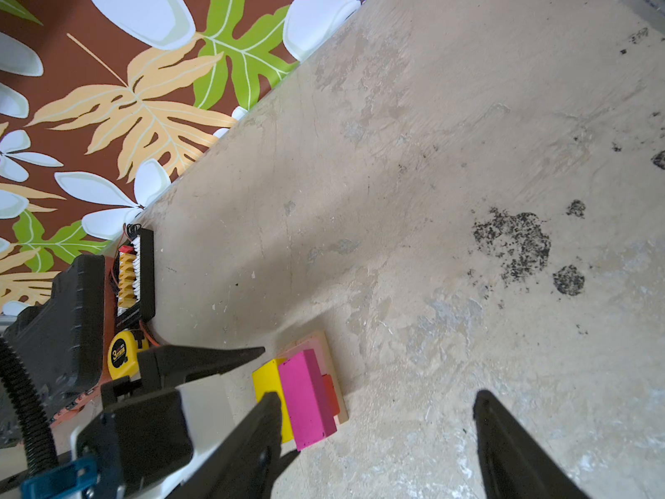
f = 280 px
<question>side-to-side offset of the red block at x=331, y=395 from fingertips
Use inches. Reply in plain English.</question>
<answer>For the fingers to line up with the red block at x=331, y=395, the hand should shift 1.4 in to the left.</answer>
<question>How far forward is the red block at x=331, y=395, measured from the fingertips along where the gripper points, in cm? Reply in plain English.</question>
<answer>Looking down the gripper's axis, the fingertips are behind the red block at x=331, y=395 by 9.4 cm.</answer>
